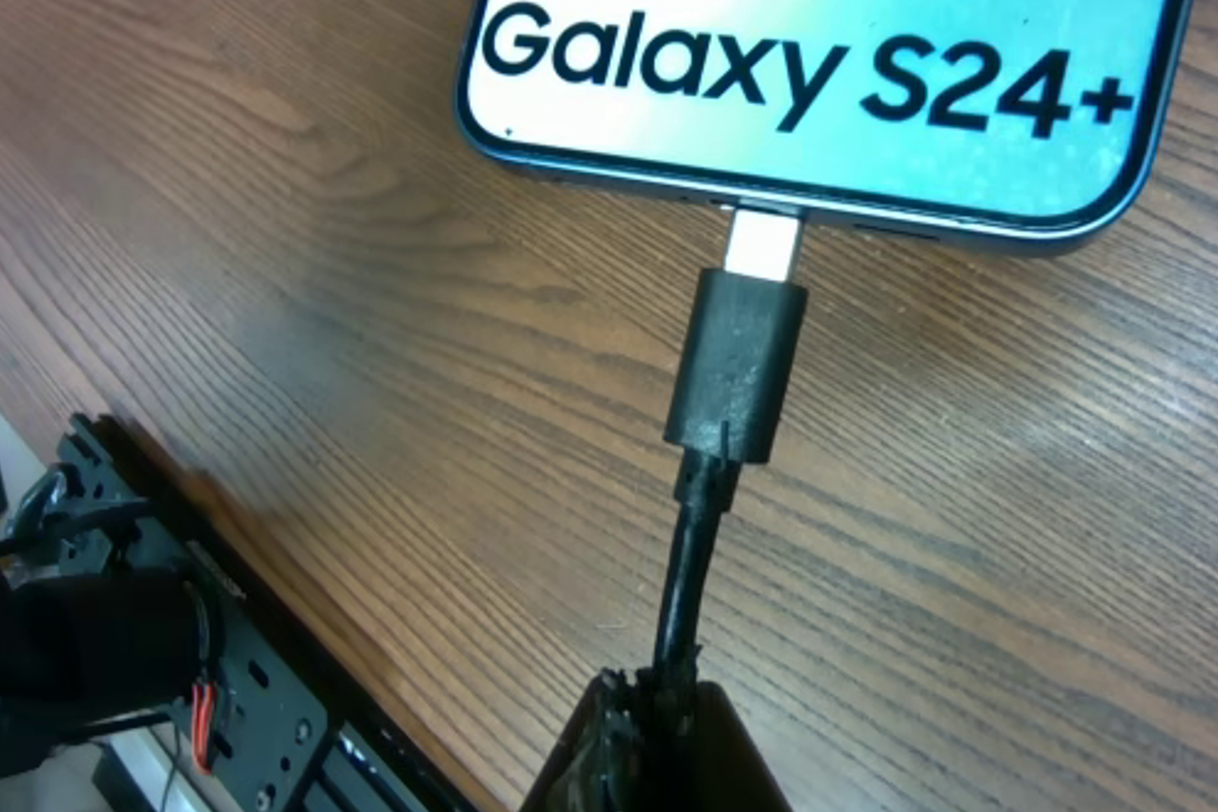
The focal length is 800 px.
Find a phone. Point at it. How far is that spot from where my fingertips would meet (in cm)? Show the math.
Where the fingertips would meet: pixel (674, 721), depth ≈ 9.5 cm
Phone: pixel (933, 111), depth ≈ 8.2 cm
Ahead = object depth − fingertip depth = 8.2 − 9.5 = -1.3 cm
Right of the fingertips ≈ 2.7 cm
Down from the fingertips ≈ -6.7 cm
Straight-line distance = √(ahead² + right² + down²) = √((-1.3)² + 2.7² + (-6.7)²) = 7.3 cm
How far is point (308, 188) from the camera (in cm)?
39.2
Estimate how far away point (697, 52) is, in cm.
8.7
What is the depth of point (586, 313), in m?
0.320
